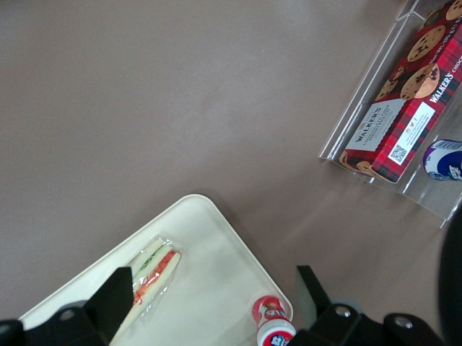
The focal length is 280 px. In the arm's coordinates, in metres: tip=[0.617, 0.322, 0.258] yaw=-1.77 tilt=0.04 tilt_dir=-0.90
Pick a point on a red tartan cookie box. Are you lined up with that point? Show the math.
Red tartan cookie box: pixel (414, 95)
Going straight down, the gripper lands at: (223, 192)
Error right in the picture ≈ 0.217 m
Error up in the picture ≈ 0.122 m
Picture right, in the arm's axes = (cos(yaw), sin(yaw)) = (cos(-1.77), sin(-1.77)) = (-0.198, -0.980)
Picture up, in the arm's axes = (-sin(yaw), cos(yaw)) = (0.980, -0.198)
Move = error right · picture right + error up · picture up = 0.217 · (-0.198, -0.980) + 0.122 · (0.980, -0.198) = (0.077, -0.237) m
Target = tip + move = (0.617, 0.322) + (0.077, -0.237) = (0.694, 0.085) m
Length of the move = √(0.077² + (-0.237)²) = 0.249 m
Lined up (within 0.02 m)? 0.249 ≥ 0.02, so no
